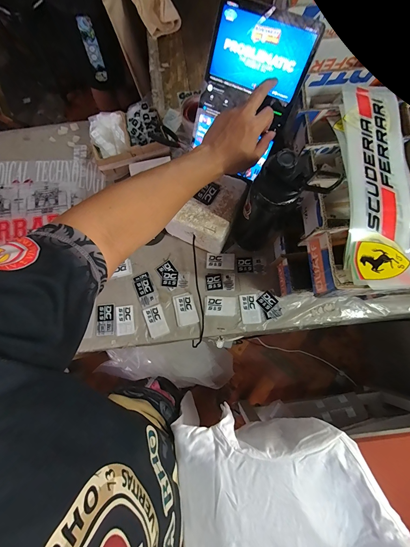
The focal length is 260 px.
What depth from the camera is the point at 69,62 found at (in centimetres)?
144.2

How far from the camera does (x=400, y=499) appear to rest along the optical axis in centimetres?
40.7

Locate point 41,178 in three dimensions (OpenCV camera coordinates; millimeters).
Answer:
(-422, -242, 657)

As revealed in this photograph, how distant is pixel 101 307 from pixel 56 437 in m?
0.417

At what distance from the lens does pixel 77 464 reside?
0.190 metres

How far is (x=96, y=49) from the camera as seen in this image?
97.2cm

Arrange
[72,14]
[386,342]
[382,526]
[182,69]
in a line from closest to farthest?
[382,526] < [182,69] < [72,14] < [386,342]

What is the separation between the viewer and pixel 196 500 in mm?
393

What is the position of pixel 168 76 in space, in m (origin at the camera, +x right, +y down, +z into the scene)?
(-0.107, -0.563, 0.756)

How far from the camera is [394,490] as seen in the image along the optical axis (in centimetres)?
41.6

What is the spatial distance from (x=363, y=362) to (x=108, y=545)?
1.261 m

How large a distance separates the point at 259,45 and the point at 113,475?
59.7cm

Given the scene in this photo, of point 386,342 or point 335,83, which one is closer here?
point 335,83

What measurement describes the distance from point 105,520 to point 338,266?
15.83 inches

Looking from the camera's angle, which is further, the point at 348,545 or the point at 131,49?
the point at 131,49

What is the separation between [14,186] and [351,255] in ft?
2.546

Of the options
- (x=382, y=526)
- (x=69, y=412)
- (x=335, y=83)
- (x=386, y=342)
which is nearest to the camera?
(x=69, y=412)

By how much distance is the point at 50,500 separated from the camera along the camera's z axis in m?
0.159

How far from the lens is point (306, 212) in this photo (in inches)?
17.40

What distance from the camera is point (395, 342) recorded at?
3.460ft

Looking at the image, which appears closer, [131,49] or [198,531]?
[198,531]

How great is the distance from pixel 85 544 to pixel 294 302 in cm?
51.7

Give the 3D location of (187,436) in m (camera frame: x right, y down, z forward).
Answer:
(-0.030, 0.278, 0.423)
